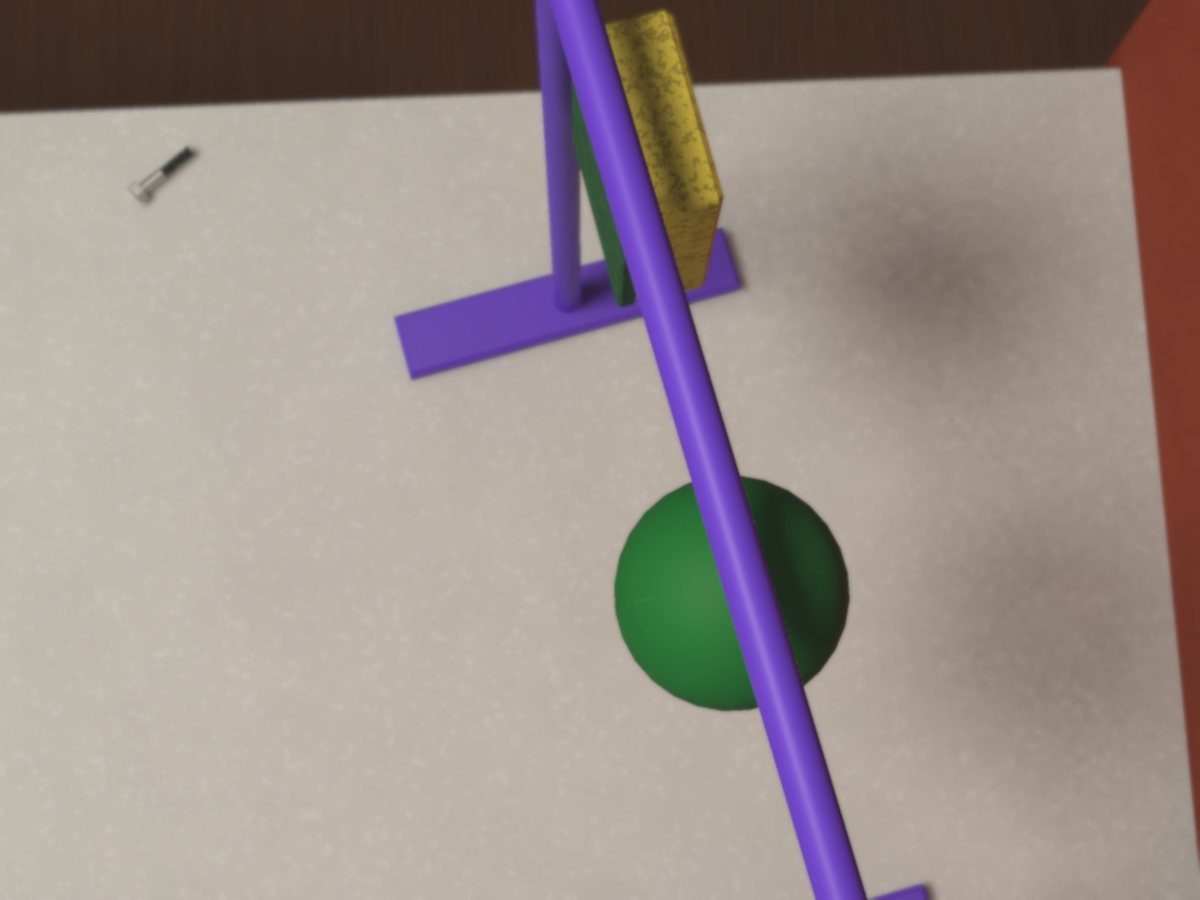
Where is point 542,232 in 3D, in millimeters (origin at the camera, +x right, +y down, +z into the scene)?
(-27, -103, 926)

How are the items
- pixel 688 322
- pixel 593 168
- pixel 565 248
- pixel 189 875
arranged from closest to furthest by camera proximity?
pixel 688 322, pixel 593 168, pixel 565 248, pixel 189 875

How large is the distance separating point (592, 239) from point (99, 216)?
23.4 cm

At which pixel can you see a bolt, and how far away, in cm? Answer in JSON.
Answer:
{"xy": [159, 175], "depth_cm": 92.2}

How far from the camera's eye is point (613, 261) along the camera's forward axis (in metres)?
0.611

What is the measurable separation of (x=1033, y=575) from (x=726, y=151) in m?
0.247

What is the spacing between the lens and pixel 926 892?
863 mm

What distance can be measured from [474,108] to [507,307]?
104 mm

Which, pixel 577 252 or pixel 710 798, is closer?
pixel 577 252

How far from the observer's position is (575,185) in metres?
0.725

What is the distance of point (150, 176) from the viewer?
3.025ft

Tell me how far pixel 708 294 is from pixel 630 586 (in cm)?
39.2

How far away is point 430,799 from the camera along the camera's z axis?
0.879 meters

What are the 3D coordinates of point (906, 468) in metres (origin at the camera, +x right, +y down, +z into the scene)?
(0.142, 0.009, 0.907)

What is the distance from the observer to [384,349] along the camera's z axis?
91.5 cm

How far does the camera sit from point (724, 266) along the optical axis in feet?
2.990

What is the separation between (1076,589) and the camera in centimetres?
89.8

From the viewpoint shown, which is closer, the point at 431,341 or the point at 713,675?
the point at 713,675
